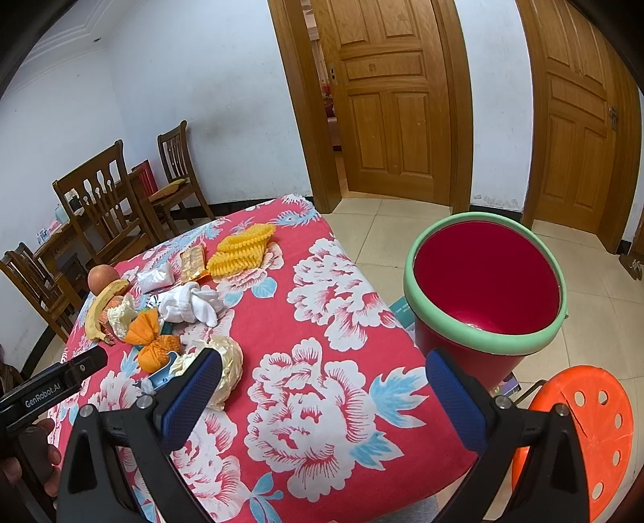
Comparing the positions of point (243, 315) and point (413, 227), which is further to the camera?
point (413, 227)

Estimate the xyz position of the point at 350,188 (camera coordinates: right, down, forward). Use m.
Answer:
(0.214, -0.693, 1.785)

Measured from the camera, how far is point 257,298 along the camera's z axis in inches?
11.11

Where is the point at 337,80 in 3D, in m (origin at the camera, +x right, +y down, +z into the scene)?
(0.104, -1.325, 1.244)

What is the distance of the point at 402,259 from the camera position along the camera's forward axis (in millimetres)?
1134

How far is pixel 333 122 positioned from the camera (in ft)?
5.023

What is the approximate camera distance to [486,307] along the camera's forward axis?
419 millimetres

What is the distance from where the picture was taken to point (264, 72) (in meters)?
1.040

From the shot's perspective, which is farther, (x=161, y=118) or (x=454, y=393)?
(x=161, y=118)

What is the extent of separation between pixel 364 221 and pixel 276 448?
55.90 inches

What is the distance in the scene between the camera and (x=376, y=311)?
0.236m

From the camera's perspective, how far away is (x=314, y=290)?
275 mm

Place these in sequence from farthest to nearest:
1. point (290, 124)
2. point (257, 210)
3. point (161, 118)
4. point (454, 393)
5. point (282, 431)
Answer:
point (161, 118), point (290, 124), point (257, 210), point (282, 431), point (454, 393)

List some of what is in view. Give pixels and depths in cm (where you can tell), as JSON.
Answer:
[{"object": "orange stool", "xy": [583, 434]}, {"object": "orange wrapper", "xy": [155, 342], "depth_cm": 22.1}, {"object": "yellow ruffled wrapper", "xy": [241, 249], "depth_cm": 33.3}]

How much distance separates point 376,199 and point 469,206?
26.25 inches

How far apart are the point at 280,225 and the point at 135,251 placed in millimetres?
1092

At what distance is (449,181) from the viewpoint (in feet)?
4.317

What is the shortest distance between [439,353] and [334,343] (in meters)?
0.130
